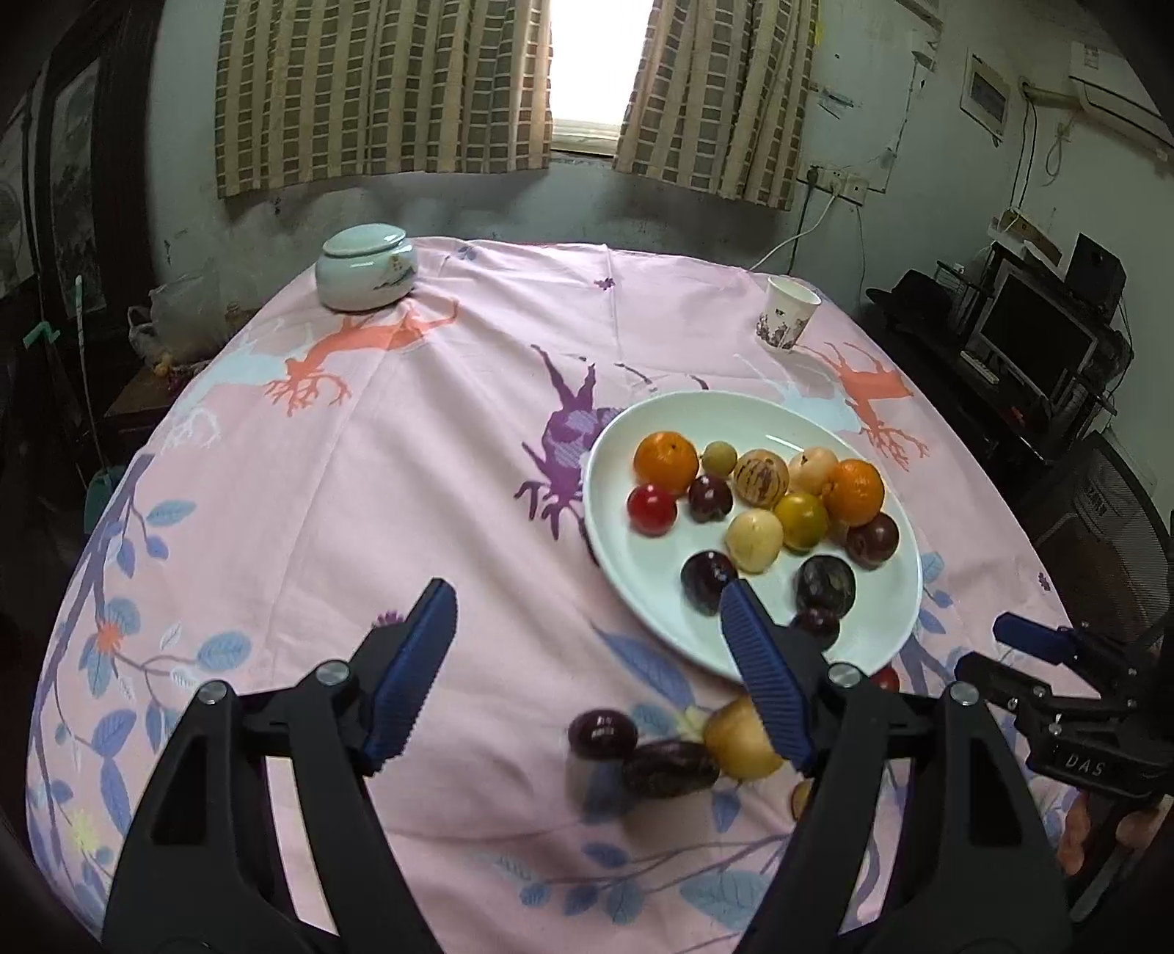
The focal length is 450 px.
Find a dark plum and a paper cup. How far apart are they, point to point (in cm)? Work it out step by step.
Dark plum: pixel (709, 580), depth ≈ 23.4 cm
Paper cup: pixel (787, 323), depth ≈ 48.2 cm
Offset in the image plane ≈ 28.9 cm
Depth offset = 48.2 - 23.4 = 24.8 cm
Total distance = sqrt(offset in the image plane^2 + depth offset^2) = sqrt(28.9^2 + 24.8^2) = 38.1 cm
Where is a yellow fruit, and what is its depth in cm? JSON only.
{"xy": [738, 742], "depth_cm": 17.6}
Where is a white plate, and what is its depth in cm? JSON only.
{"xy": [646, 580], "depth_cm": 25.8}
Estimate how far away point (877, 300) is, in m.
1.099
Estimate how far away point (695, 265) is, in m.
0.679
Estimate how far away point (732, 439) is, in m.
0.361
